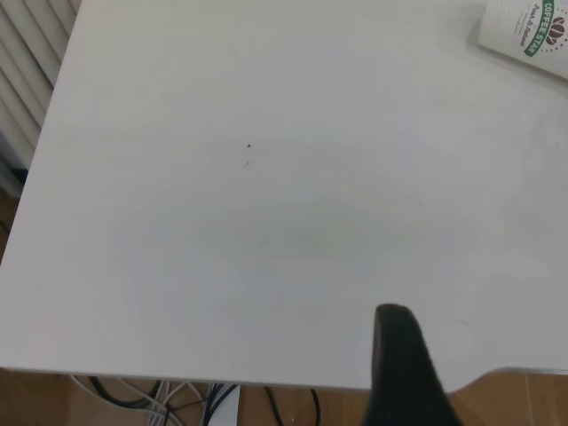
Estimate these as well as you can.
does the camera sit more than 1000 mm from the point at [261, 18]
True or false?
False
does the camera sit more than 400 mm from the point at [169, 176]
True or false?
True
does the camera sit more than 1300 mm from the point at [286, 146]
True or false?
False
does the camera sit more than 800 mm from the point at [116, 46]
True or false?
False
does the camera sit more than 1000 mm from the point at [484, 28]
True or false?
False
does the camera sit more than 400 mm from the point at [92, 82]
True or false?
True
